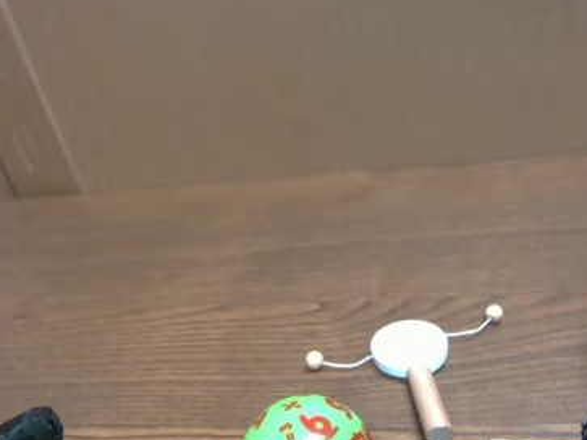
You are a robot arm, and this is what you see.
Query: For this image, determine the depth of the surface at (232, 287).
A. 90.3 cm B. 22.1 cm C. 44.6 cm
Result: C. 44.6 cm
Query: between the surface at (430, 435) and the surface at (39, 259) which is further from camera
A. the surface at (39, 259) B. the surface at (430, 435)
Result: A. the surface at (39, 259)
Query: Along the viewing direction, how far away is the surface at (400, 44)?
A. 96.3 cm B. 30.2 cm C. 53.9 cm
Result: C. 53.9 cm
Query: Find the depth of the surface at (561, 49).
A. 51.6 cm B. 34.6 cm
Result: A. 51.6 cm
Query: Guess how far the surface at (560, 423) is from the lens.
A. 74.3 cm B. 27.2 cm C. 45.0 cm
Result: B. 27.2 cm
